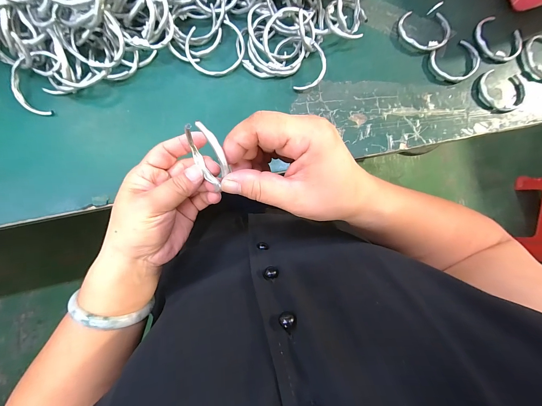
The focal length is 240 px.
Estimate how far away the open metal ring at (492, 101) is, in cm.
32.0
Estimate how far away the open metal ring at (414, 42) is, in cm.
31.7
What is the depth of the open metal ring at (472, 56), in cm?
32.0
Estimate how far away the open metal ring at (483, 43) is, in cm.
32.6
